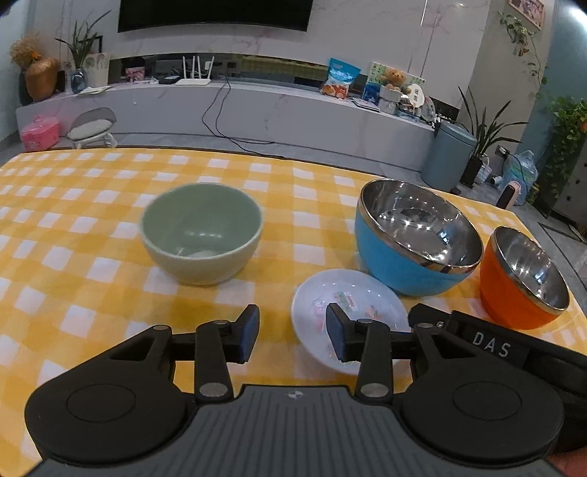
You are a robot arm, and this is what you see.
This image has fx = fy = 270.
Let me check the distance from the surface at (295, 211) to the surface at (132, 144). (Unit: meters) around 1.46 metres
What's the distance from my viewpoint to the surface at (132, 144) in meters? around 1.31 metres
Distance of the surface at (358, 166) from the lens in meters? around 1.50 metres
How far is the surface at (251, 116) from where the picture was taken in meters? around 1.42 metres
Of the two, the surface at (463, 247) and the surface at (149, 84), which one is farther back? the surface at (149, 84)
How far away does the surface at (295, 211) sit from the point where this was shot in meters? around 0.32 metres
